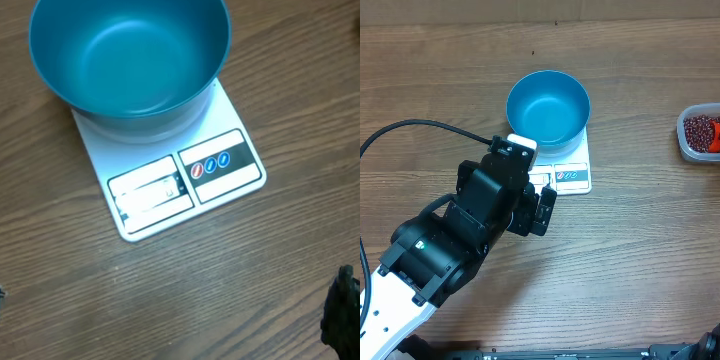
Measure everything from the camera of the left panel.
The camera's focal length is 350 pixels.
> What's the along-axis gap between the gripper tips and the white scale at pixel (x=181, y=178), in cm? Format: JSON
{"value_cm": 22.2}
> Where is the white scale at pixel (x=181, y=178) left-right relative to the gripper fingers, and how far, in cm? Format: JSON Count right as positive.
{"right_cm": 1.5}
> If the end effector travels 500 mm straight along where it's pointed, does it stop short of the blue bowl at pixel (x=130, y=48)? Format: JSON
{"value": false}
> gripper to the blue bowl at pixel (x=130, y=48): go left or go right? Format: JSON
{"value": "left"}
